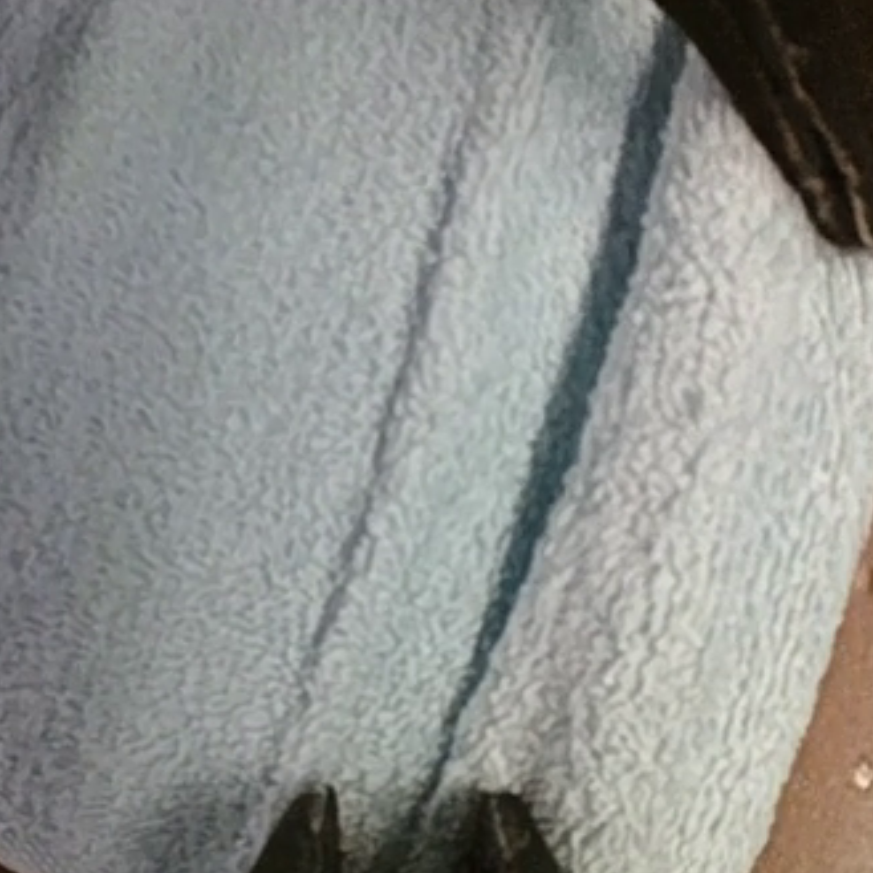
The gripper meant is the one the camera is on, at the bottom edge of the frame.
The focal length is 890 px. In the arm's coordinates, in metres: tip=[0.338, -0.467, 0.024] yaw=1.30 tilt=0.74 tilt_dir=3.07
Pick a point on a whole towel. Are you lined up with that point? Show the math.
Whole towel: pixel (277, 356)
Spot straight below the gripper: (406, 835)
Error right in the image ~ -0.015 m
Error up in the image ~ 0.056 m
Image right, in the arm's axes = (cos(yaw), sin(yaw)) = (cos(1.30), sin(1.30)) = (0.267, 0.964)
Image up, in the arm's axes = (-sin(yaw), cos(yaw)) = (-0.964, 0.267)
Move = error right * image right + error up * image up = -0.015 * (0.267, 0.964) + 0.056 * (-0.964, 0.267) = (-0.058, 0.000) m
Target = tip + move = (0.338, -0.467) + (-0.058, 0.000) = (0.280, -0.467) m
Distance to move = sqrt((-0.058)**2 + 0.000**2) = 0.058 m
Lined up (within 0.02 m)? 0.058 >= 0.02, so no
